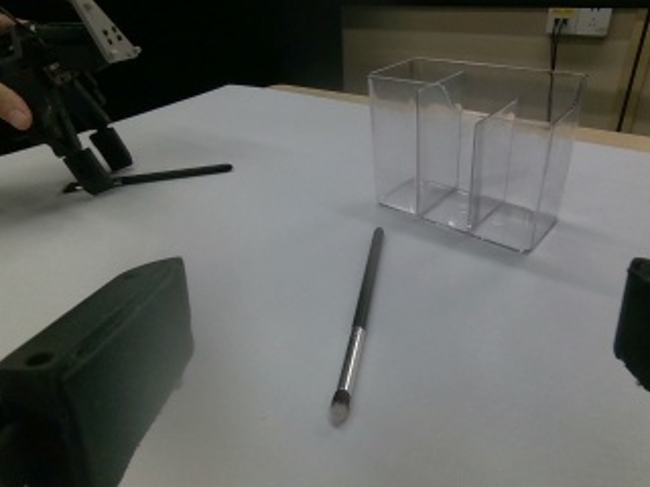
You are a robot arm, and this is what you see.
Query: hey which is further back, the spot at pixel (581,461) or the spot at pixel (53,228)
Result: The spot at pixel (53,228).
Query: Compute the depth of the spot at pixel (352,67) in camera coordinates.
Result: 1.775 meters.
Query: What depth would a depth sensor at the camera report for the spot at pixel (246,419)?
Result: 0.201 meters.
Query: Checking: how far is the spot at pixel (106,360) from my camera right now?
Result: 0.064 meters.
